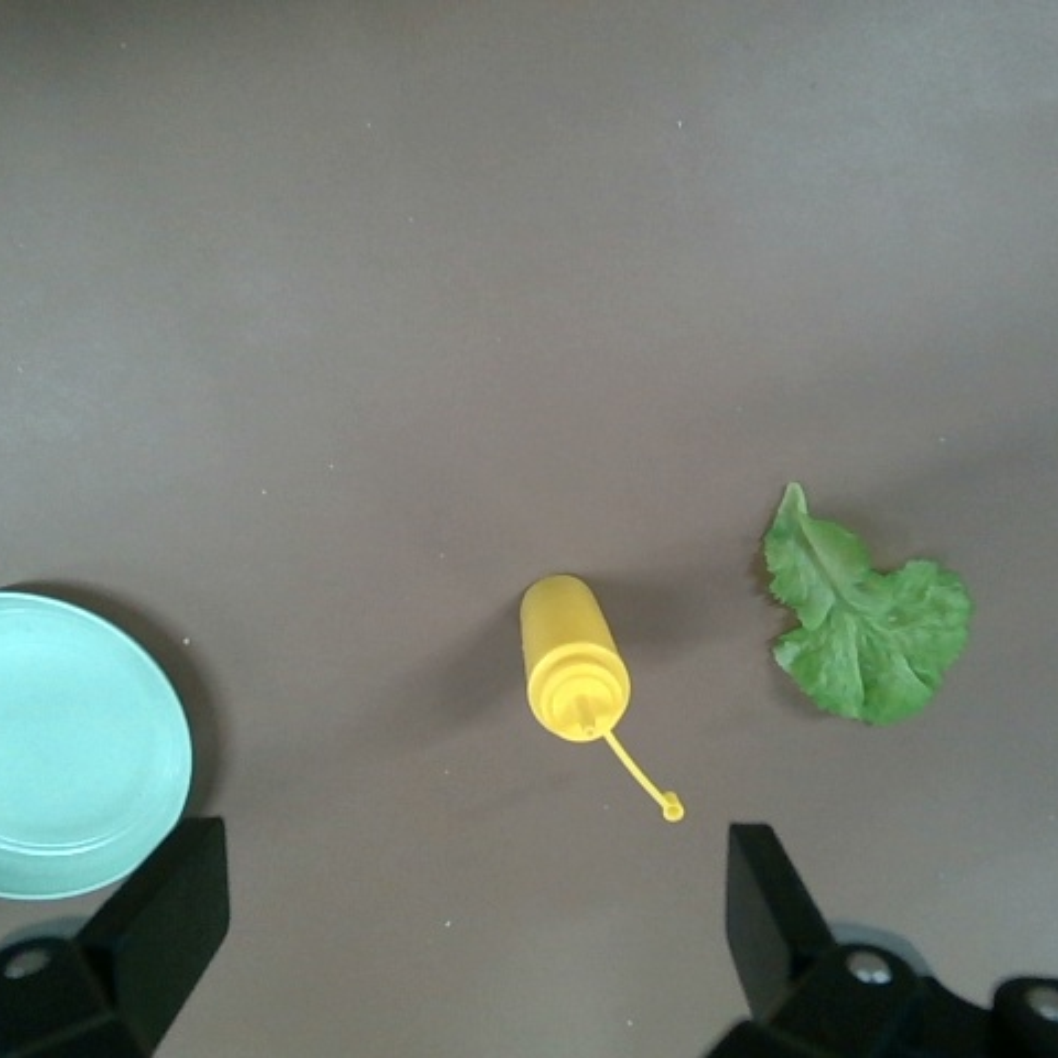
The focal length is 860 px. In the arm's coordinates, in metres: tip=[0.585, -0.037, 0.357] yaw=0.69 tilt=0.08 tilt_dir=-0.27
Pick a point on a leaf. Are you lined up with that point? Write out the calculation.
Leaf: at (876, 640)
Going straight down, the gripper lands at: (491, 526)
Error right in the image: about 0.243 m
Error up in the image: about -0.078 m
Image right, in the arm's axes = (cos(yaw), sin(yaw)) = (cos(0.69), sin(0.69)) = (0.771, 0.637)
Image up, in the arm's axes = (-sin(yaw), cos(yaw)) = (-0.637, 0.771)
Move = error right * image right + error up * image up = 0.243 * (0.771, 0.637) + (-0.078) * (-0.637, 0.771) = (0.237, 0.095) m
Target = tip + move = (0.585, -0.037) + (0.237, 0.095) = (0.822, 0.058) m
Distance to move = sqrt(0.237^2 + 0.095^2) = 0.255 m
Lined up (within 0.02 m)? 0.255 >= 0.02, so no
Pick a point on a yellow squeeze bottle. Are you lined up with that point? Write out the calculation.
Yellow squeeze bottle: at (576, 677)
Going straight down, the gripper lands at: (491, 526)
Error right in the image: about 0.038 m
Error up in the image: about -0.045 m
Image right, in the arm's axes = (cos(yaw), sin(yaw)) = (cos(0.69), sin(0.69)) = (0.771, 0.637)
Image up, in the arm's axes = (-sin(yaw), cos(yaw)) = (-0.637, 0.771)
Move = error right * image right + error up * image up = 0.038 * (0.771, 0.637) + (-0.045) * (-0.637, 0.771) = (0.058, -0.010) m
Target = tip + move = (0.585, -0.037) + (0.058, -0.010) = (0.643, -0.047) m
Distance to move = sqrt(0.058^2 + (-0.010)^2) = 0.059 m
Lined up (within 0.02 m)? 0.059 >= 0.02, so no
